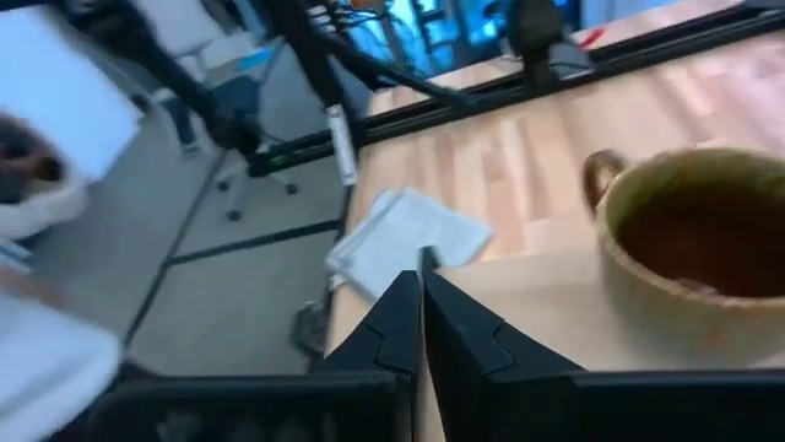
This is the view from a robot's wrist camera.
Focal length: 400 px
Query: Suppose a person claims the handle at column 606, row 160 is farther from the lens than the brown mug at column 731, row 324. Is that person wrong or right?
Result: Right.
Query: Gripper's leading side when heading for the brown mug, camera view: right or left?
Result: Right.
